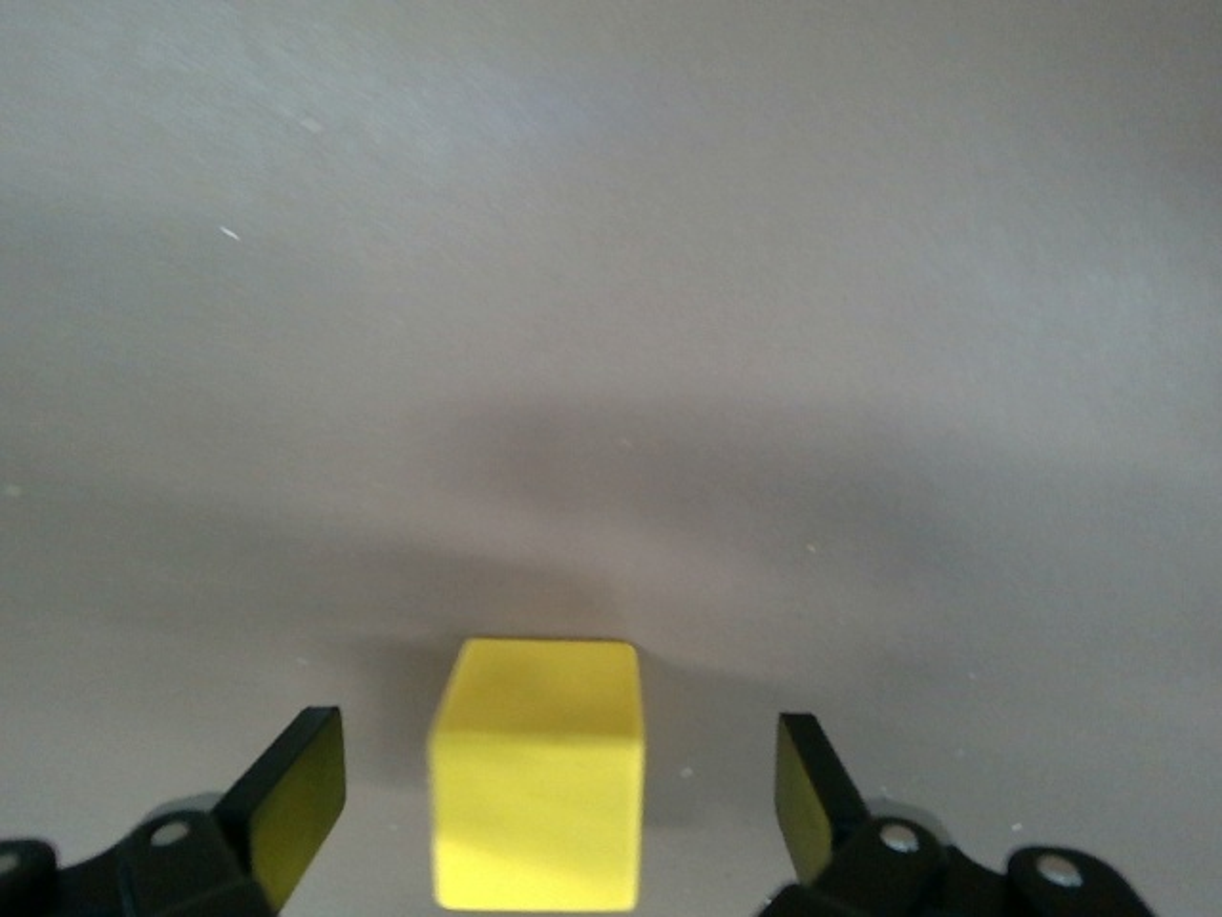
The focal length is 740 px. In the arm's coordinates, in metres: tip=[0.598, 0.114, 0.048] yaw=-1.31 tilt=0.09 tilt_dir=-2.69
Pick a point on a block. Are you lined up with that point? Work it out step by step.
Block: pixel (537, 740)
Going straight down, the gripper lands at: (569, 688)
Error right in the image ~ -0.007 m
Error up in the image ~ -0.004 m
Image right, in the arm's axes = (cos(yaw), sin(yaw)) = (cos(-1.31), sin(-1.31)) = (0.258, -0.966)
Image up, in the arm's axes = (-sin(yaw), cos(yaw)) = (0.966, 0.258)
Move = error right * image right + error up * image up = -0.007 * (0.258, -0.966) + (-0.004) * (0.966, 0.258) = (-0.006, 0.006) m
Target = tip + move = (0.598, 0.114) + (-0.006, 0.006) = (0.592, 0.120) m
Distance to move = sqrt((-0.006)**2 + 0.006**2) = 0.008 m
Lined up (within 0.02 m)? 0.008 < 0.02, so yes
